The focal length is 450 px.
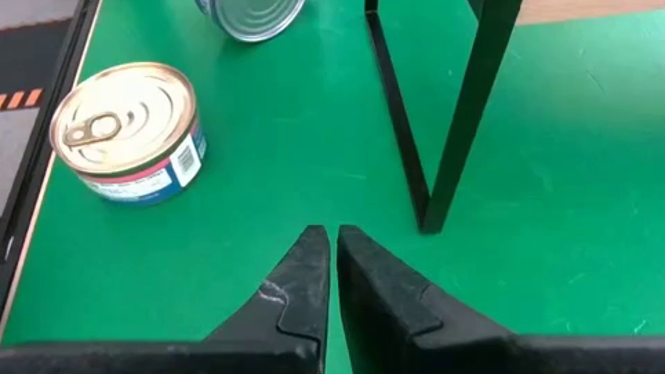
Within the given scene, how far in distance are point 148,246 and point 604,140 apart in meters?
0.284

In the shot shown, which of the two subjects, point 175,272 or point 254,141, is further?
point 254,141

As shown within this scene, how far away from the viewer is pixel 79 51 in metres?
0.355

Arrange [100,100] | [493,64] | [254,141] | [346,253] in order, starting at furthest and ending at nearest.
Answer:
[254,141] > [100,100] > [493,64] > [346,253]

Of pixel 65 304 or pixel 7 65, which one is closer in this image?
pixel 65 304

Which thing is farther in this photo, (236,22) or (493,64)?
(236,22)

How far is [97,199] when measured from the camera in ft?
0.896

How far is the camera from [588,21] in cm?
35.3

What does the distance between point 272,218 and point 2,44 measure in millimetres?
1975

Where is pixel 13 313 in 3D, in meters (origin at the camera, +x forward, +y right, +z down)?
(0.232, -0.175, 0.070)

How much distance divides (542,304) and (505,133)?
0.111m

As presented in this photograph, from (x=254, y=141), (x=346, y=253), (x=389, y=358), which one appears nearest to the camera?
(x=389, y=358)

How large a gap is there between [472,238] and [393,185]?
5.3cm

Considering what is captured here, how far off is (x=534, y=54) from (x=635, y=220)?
0.458 ft

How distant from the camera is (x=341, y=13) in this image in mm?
372

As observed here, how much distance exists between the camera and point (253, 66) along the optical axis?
33.7cm

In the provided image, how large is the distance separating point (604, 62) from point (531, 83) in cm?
5.7

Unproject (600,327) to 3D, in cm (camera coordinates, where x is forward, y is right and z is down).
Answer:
(22.5, 12.7, 6.7)

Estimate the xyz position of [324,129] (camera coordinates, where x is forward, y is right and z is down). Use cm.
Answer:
(30.1, -0.6, -3.9)

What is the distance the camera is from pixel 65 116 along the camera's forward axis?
25.3 cm

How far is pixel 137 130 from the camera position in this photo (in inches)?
9.72

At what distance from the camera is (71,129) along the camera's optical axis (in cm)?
24.8

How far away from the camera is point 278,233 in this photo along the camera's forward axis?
0.844 ft
